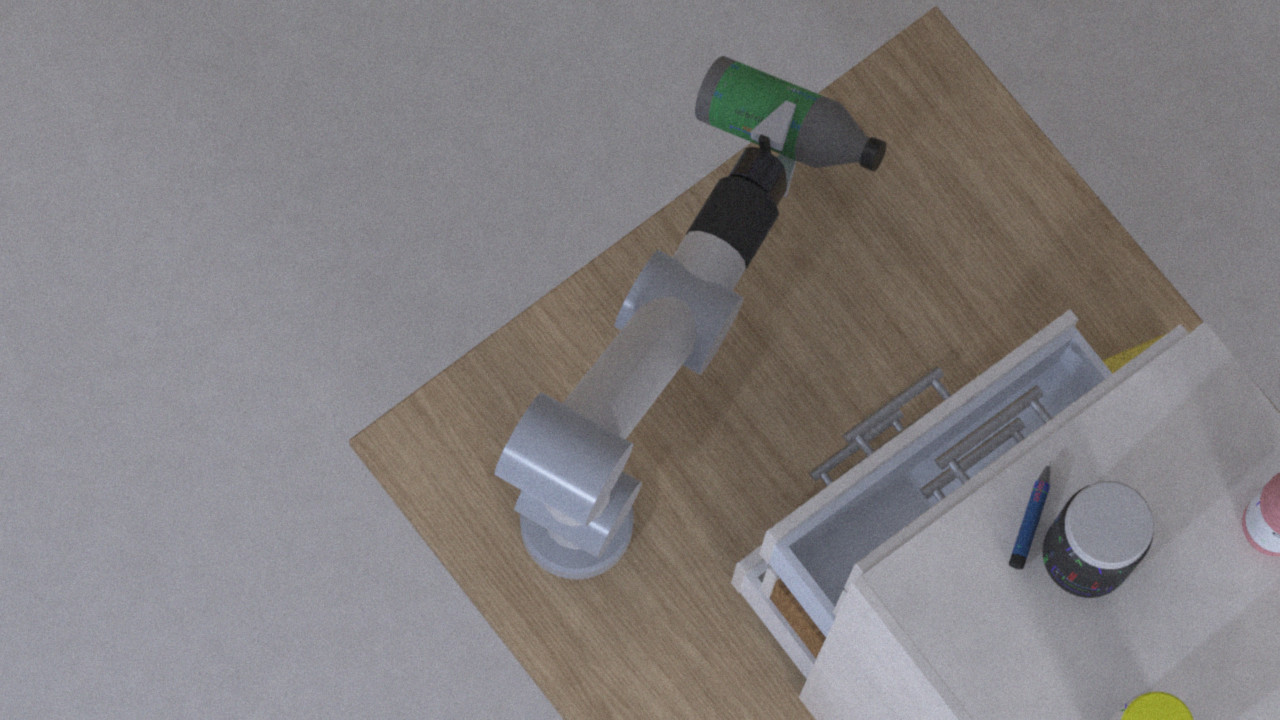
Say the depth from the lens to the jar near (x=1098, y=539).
2.66 m

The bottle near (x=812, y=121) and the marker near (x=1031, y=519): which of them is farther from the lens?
the bottle

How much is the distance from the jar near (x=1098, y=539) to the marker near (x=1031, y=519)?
0.12 m

